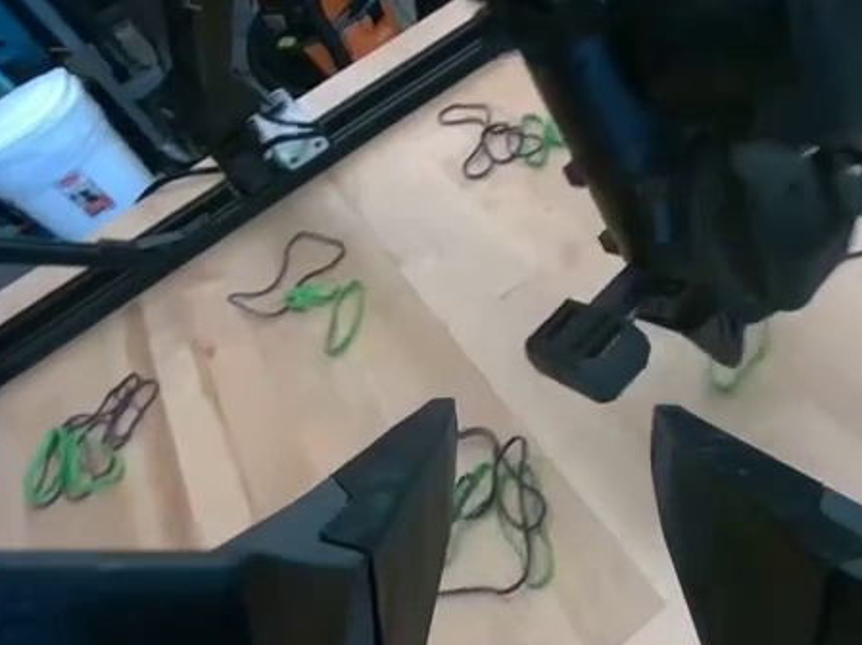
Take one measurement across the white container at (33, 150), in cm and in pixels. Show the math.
Real size: about 41.0 cm
Edge pixels: (1, 198), (104, 119)
Apparent size = sqrt((104 - 1)^2 + (198 - 119)^2) = 130 px
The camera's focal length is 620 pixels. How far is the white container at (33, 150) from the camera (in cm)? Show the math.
Distance = focal length * real size / apparent size = 620 * 41.0 / 130 = 195.5 cm
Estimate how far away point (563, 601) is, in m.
0.343
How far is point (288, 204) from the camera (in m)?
0.672
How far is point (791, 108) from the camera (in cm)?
18.8
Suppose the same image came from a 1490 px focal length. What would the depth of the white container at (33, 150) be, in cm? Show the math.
Distance = focal length * real size / apparent size = 1490 * 41.0 / 130 = 469.9 cm
